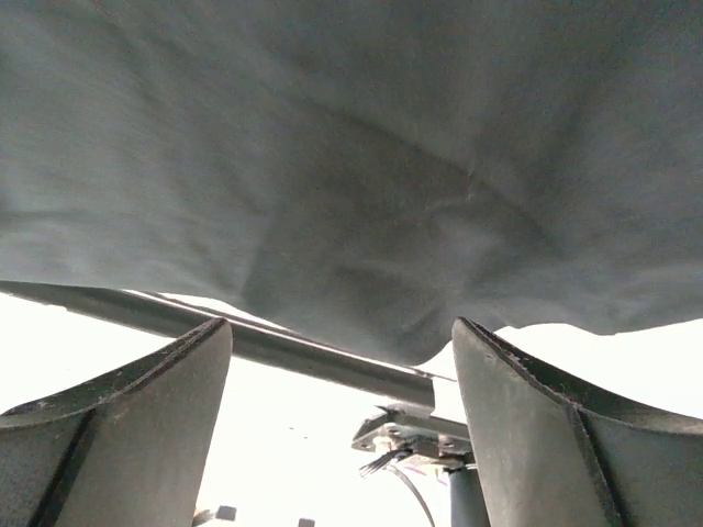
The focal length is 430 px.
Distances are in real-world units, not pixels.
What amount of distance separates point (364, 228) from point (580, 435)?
8.1cm

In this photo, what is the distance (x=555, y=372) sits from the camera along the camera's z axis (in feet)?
0.32

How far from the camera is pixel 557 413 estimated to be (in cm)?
7.7

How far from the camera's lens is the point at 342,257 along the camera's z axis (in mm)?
143

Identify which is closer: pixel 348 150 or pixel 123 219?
pixel 348 150

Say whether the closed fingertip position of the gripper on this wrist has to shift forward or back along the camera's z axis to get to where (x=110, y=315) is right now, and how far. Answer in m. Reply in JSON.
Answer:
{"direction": "forward", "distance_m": 0.055}

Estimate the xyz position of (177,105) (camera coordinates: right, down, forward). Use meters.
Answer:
(-0.042, -0.039, 0.103)

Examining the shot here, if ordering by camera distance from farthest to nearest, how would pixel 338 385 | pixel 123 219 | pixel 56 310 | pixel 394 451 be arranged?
1. pixel 394 451
2. pixel 338 385
3. pixel 56 310
4. pixel 123 219

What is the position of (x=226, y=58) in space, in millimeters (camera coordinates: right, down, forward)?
(-27, -45, 92)

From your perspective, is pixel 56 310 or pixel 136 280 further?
pixel 56 310

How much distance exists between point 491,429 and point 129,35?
12.5 cm

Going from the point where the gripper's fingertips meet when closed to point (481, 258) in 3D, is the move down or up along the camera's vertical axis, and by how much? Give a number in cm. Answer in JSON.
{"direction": "up", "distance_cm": 2.3}

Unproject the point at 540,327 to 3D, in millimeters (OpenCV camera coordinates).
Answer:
(74, 24, 168)

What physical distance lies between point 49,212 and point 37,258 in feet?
0.07

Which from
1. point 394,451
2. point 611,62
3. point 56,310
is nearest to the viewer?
point 611,62

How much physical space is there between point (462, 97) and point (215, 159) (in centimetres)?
6.5

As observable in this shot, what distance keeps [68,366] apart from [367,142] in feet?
0.75

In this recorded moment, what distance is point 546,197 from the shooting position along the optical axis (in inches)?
4.50

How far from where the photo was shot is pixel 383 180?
0.12 metres

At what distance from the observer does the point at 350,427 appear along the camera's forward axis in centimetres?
28.8

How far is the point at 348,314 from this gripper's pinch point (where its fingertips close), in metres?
0.01

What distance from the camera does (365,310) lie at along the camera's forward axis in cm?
16.0

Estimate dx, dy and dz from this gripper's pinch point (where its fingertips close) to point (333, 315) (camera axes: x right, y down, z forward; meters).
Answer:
(-0.003, -0.002, 0.012)

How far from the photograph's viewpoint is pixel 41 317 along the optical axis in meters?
0.20

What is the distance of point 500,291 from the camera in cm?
15.1

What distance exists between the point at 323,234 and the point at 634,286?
0.10 metres
